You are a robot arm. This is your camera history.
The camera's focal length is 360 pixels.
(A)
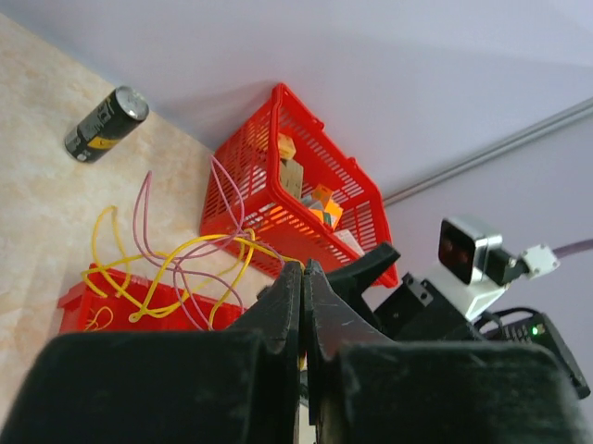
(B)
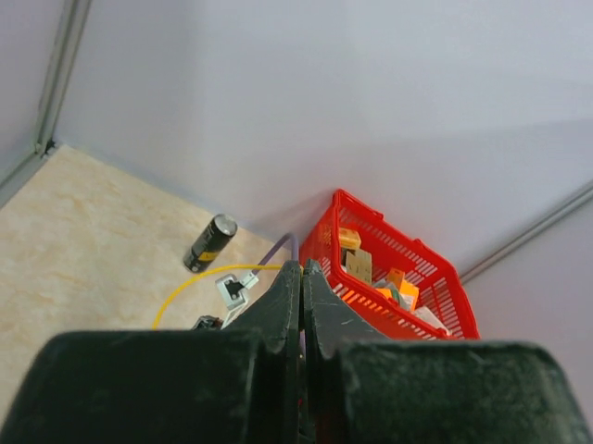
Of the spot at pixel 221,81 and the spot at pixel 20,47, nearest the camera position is the spot at pixel 20,47.
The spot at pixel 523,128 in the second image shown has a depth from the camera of 0.848 meters.
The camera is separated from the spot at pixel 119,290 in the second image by 0.671 meters.
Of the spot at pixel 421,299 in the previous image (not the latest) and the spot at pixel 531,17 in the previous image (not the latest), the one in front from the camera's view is the spot at pixel 421,299 in the previous image (not the latest).
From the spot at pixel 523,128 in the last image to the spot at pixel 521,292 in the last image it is 0.452 meters.
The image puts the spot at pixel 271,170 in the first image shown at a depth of 0.604 meters.
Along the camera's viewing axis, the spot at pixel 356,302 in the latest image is 0.764 meters out.
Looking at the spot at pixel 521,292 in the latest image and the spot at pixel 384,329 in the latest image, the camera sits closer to the spot at pixel 384,329 in the latest image.
